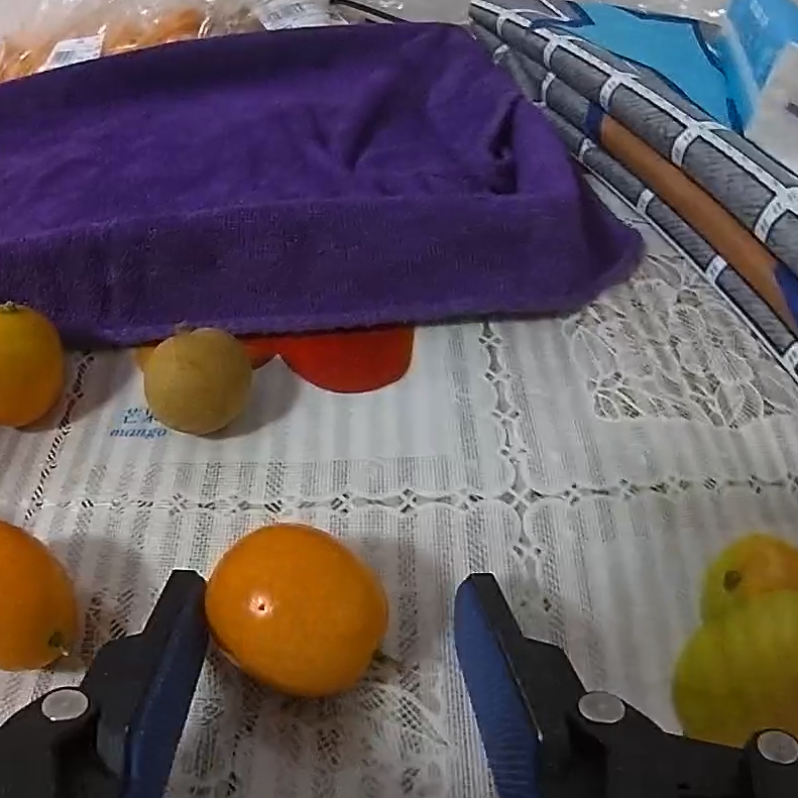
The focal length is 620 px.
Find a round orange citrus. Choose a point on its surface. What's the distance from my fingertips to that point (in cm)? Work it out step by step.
Where the fingertips would meet: at (334, 601), depth ~ 12.9 cm
Round orange citrus: at (293, 605), depth ~ 10.4 cm
Ahead = object depth - fingertip depth = 10.4 - 12.9 = -2.5 cm
Right of the fingertips ~ -0.7 cm
Down from the fingertips ~ -0.6 cm
Distance = sqrt(ahead**2 + right**2 + down**2) = sqrt((-2.5)**2 + (-0.7)**2 + (-0.6)**2) = 2.7 cm
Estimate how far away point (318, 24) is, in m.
0.322
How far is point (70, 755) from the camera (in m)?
0.067
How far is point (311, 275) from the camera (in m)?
0.168
